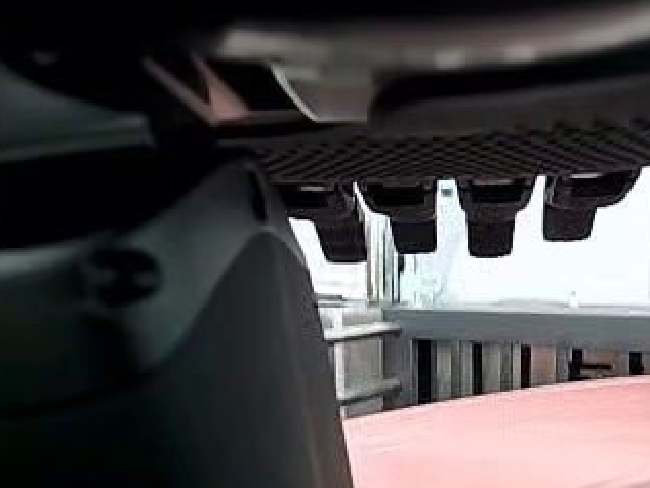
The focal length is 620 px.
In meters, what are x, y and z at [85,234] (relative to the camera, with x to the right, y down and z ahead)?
(-0.018, 0.000, 0.053)

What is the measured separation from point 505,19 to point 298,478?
0.156 ft

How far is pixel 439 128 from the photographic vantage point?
6.7 cm

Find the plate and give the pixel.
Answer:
[558,486]

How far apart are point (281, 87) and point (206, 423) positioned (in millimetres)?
32

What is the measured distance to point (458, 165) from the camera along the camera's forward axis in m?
0.078

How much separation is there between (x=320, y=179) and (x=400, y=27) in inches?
1.23

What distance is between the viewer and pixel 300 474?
63 millimetres

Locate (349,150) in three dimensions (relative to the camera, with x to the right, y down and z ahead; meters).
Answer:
(0.003, -0.011, 0.075)

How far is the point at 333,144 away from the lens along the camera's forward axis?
0.073m

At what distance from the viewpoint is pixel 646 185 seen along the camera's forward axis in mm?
397

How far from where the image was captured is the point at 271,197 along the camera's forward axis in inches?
2.73

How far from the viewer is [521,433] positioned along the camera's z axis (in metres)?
0.203

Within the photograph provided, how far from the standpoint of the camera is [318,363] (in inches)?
2.73

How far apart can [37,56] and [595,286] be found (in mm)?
414
